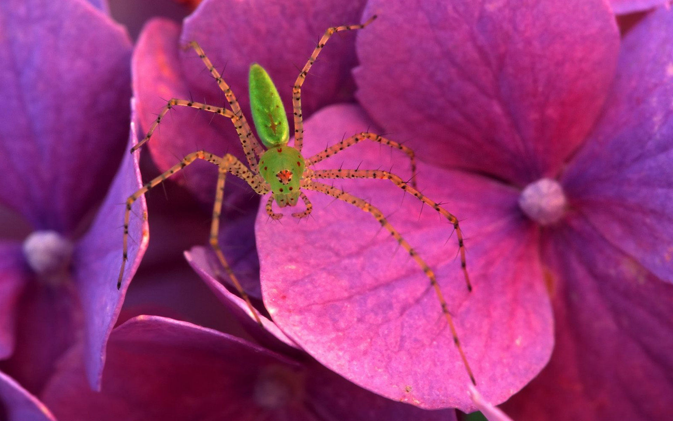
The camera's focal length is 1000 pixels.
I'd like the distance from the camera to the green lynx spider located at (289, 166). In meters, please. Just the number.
0.097
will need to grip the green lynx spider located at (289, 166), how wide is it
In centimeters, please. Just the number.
3.1
